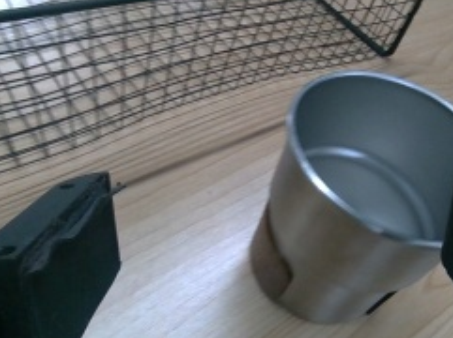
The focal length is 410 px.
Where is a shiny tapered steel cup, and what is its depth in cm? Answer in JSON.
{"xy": [384, 143], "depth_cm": 17.9}
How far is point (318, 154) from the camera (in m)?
0.180
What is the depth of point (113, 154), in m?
0.216
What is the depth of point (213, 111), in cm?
25.1
